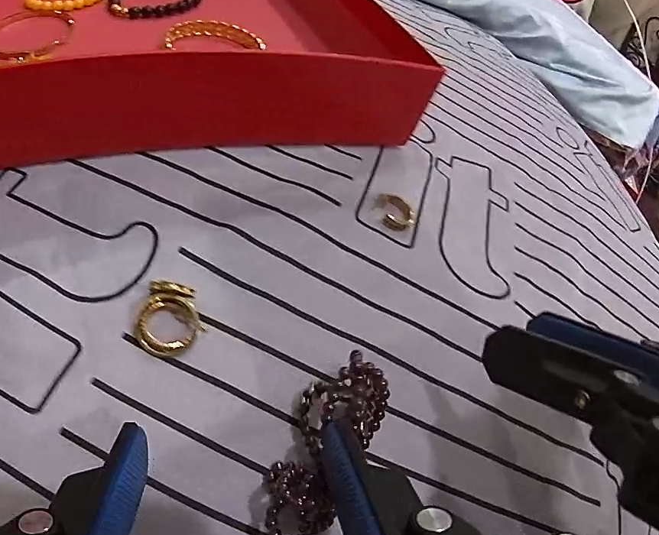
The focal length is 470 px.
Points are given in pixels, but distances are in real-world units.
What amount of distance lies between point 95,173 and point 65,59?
0.051m

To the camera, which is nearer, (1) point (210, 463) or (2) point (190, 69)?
(1) point (210, 463)

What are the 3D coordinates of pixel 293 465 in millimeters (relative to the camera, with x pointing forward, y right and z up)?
(128, -9, -58)

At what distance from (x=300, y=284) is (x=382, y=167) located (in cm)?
8.5

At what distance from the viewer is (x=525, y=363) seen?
0.128 meters

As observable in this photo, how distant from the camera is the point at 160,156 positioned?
0.596 ft

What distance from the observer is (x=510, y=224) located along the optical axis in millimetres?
239

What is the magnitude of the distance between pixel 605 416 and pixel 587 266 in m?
0.174

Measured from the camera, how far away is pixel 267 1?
30.9 cm

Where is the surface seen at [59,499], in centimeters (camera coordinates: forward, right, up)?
(7.4, -5.2, -4.6)

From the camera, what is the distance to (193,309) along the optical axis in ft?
0.481

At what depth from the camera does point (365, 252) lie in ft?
0.620

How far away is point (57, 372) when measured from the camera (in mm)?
120

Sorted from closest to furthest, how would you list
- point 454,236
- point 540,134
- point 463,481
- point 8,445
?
point 8,445
point 463,481
point 454,236
point 540,134

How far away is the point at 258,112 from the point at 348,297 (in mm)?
83

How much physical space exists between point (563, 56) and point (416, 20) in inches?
10.84

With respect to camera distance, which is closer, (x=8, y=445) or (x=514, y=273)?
(x=8, y=445)

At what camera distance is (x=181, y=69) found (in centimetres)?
15.2

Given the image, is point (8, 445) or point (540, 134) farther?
point (540, 134)

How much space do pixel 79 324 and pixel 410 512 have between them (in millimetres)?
111

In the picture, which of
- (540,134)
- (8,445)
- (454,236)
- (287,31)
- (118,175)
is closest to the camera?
(8,445)

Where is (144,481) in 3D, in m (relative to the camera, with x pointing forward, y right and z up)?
(0.102, -0.045, -0.054)

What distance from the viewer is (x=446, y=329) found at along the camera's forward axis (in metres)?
0.182
